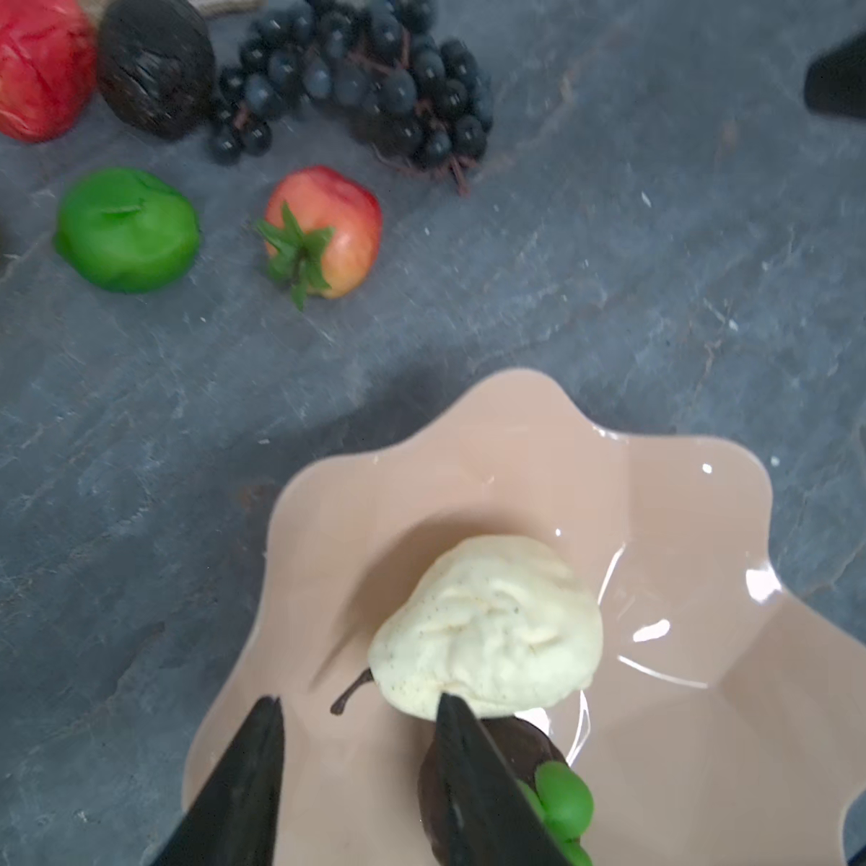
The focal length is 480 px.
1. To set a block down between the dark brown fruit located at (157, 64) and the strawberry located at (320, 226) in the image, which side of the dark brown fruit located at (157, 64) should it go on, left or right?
right
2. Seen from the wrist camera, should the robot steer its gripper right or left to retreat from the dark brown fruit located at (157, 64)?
right
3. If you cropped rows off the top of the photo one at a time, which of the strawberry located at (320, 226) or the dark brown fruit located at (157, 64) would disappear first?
the dark brown fruit
